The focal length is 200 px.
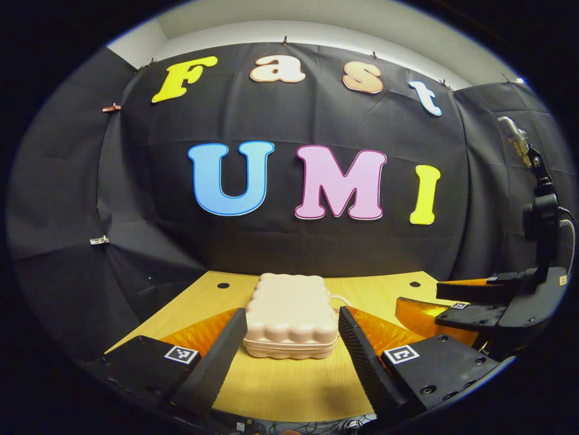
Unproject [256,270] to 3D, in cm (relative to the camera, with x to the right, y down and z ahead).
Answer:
(-14.8, 26.8, 82.6)

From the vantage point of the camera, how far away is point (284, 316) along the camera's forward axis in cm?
37.0

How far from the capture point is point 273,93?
0.63 meters

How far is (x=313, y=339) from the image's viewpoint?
33.5cm

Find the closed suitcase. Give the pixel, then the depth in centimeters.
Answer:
(289,314), 37.9 centimeters

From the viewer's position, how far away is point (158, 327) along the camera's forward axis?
0.39 m

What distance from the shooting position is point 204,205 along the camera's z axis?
0.72 metres

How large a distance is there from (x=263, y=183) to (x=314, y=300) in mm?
492

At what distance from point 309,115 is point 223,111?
346 millimetres

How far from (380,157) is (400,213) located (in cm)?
28.8

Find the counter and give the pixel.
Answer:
[281,386]

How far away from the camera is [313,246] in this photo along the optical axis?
0.79m

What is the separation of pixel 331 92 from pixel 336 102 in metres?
0.06

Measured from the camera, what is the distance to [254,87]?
0.63 m

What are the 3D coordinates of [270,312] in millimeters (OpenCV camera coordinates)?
(-43, 241, 383)

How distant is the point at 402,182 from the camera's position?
71.4cm
